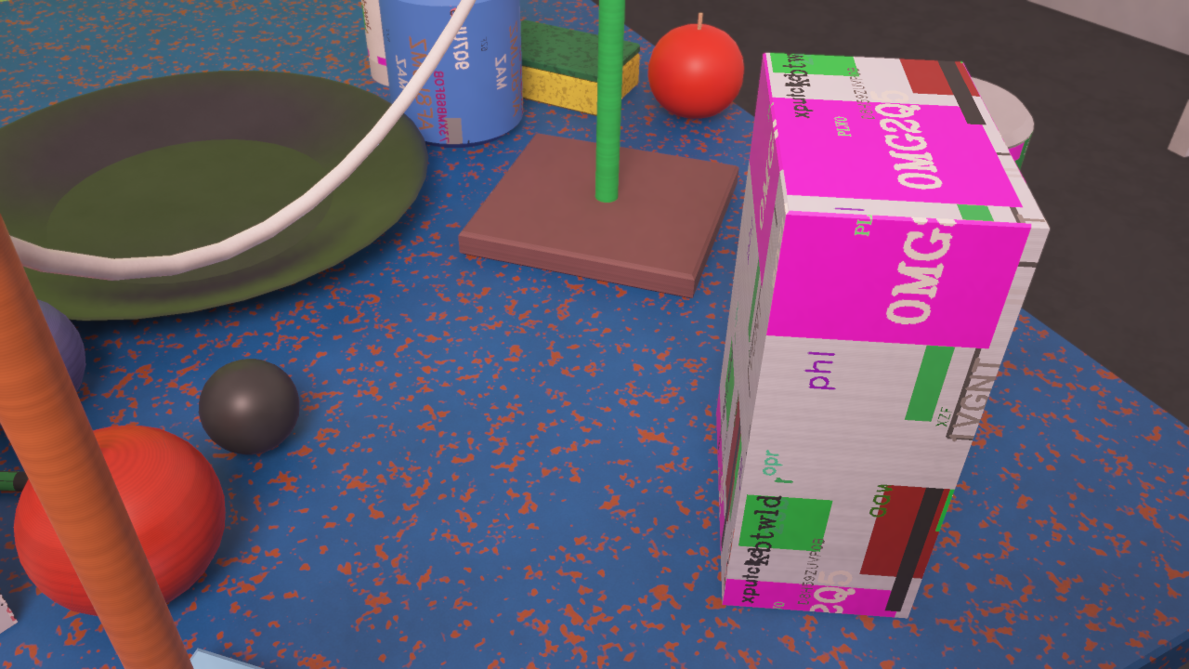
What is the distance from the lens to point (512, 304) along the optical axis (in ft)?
1.642

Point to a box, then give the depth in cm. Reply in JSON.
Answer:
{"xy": [862, 326], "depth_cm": 27.6}

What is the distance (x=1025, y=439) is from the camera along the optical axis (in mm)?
431

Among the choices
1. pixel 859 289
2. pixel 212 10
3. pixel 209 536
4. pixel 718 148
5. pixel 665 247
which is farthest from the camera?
pixel 212 10

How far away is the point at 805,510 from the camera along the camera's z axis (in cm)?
32.5

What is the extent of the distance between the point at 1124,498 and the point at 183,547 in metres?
0.364

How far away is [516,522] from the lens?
0.390m

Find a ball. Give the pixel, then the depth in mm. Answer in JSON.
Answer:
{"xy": [249, 406], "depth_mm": 391}

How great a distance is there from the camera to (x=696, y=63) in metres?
0.622

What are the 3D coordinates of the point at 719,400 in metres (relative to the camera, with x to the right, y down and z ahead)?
(0.054, 0.029, 0.427)

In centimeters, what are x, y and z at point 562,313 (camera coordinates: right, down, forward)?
(-1.6, -1.1, 49.5)

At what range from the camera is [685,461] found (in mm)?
417

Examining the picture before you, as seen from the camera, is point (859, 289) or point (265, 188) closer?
point (859, 289)

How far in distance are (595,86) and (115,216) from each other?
302 millimetres

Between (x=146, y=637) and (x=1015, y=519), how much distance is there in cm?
32.3

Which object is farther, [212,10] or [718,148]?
[212,10]

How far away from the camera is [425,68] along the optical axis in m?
0.297

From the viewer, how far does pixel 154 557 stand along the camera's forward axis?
0.324 meters

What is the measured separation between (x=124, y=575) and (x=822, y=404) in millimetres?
192
